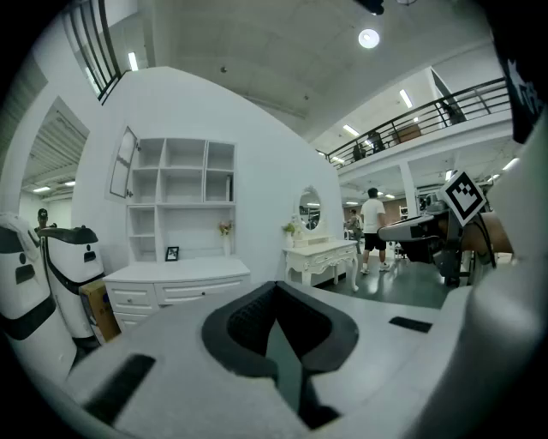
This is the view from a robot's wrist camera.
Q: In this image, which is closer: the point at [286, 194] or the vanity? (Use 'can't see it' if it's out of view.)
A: The vanity is the nearer one.
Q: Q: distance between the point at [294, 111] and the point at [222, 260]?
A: About 6.28 m.
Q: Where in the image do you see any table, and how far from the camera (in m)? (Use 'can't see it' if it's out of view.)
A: [180, 272], 0.75 m
